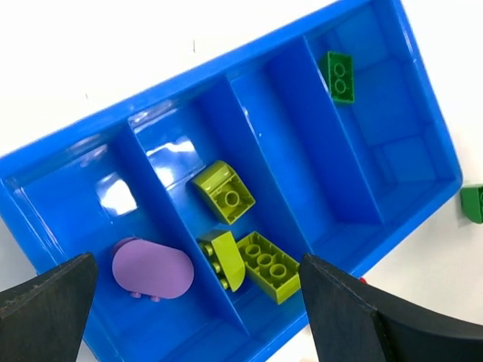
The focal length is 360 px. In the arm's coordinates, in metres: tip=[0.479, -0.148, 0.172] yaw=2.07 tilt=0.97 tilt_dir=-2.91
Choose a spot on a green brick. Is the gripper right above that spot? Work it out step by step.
Green brick: pixel (335, 65)
Where the gripper would land: (141, 252)
Gap right in the image ≈ 0.188 m
Gap up in the image ≈ 0.177 m
Image right, in the arm's axes = (cos(yaw), sin(yaw)) = (cos(2.07), sin(2.07)) = (-0.479, 0.878)
Image up, in the arm's axes = (-sin(yaw), cos(yaw)) = (-0.878, -0.479)
Move = gap right × image right + gap up × image up = 0.188 × (-0.479, 0.878) + 0.177 × (-0.878, -0.479) = (-0.245, 0.080) m
Goal = tip + move = (0.479, -0.148) + (-0.245, 0.080) = (0.234, -0.068) m
Distance to move = √((-0.245)² + 0.080²) = 0.258 m
Lined up (within 0.02 m)? 0.258 ≥ 0.02, so no
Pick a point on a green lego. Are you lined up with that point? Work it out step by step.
Green lego: pixel (226, 195)
Where the gripper would land: (141, 252)
Gap right in the image ≈ 0.071 m
Gap up in the image ≈ 0.045 m
Image right, in the arm's axes = (cos(yaw), sin(yaw)) = (cos(2.07), sin(2.07)) = (-0.479, 0.878)
Image up, in the arm's axes = (-sin(yaw), cos(yaw)) = (-0.878, -0.479)
Move = gap right × image right + gap up × image up = 0.071 × (-0.479, 0.878) + 0.045 × (-0.878, -0.479) = (-0.074, 0.041) m
Goal = tip + move = (0.479, -0.148) + (-0.074, 0.041) = (0.405, -0.107) m
Distance to move = √((-0.074)² + 0.041²) = 0.085 m
Lined up (within 0.02 m)? 0.085 ≥ 0.02, so no
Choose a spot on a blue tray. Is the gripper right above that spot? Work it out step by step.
Blue tray: pixel (343, 179)
Where the gripper would land: (141, 252)
Gap right in the image ≈ 0.189 m
Gap up in the image ≈ 0.064 m
Image right, in the arm's axes = (cos(yaw), sin(yaw)) = (cos(2.07), sin(2.07)) = (-0.479, 0.878)
Image up, in the arm's axes = (-sin(yaw), cos(yaw)) = (-0.878, -0.479)
Move = gap right × image right + gap up × image up = 0.189 × (-0.479, 0.878) + 0.064 × (-0.878, -0.479) = (-0.147, 0.135) m
Goal = tip + move = (0.479, -0.148) + (-0.147, 0.135) = (0.332, -0.013) m
Distance to move = √((-0.147)² + 0.135²) = 0.200 m
Lined up (within 0.02 m)? 0.200 ≥ 0.02, so no
